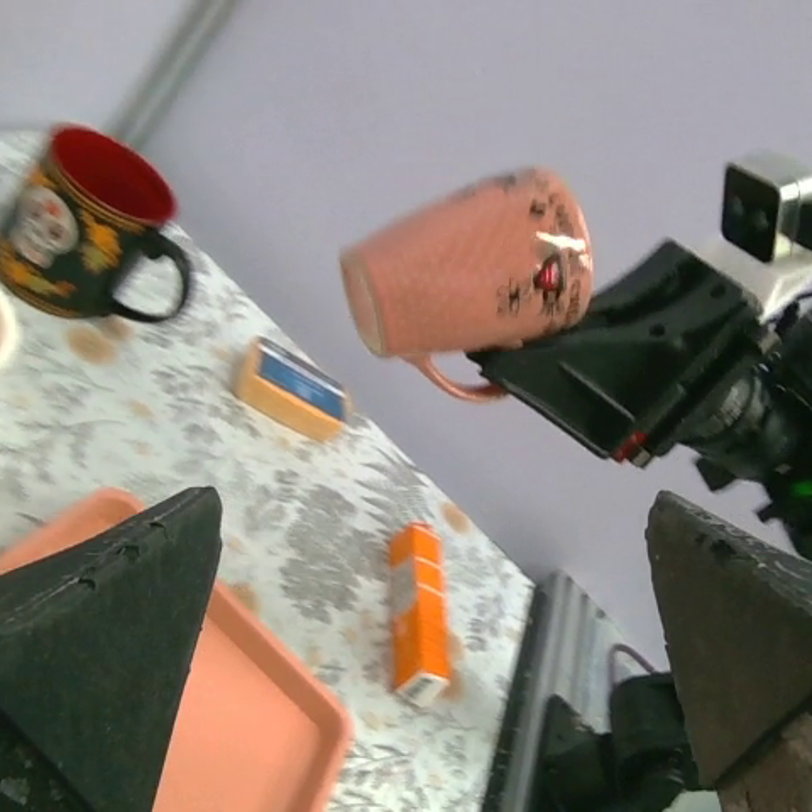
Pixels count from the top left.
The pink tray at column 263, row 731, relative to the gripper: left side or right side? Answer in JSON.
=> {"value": "left"}
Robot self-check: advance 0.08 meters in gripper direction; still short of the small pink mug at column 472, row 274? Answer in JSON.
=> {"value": true}
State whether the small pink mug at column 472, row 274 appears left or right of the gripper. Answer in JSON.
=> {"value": "right"}
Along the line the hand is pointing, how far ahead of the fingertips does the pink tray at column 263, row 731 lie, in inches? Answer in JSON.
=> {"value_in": 2.2}
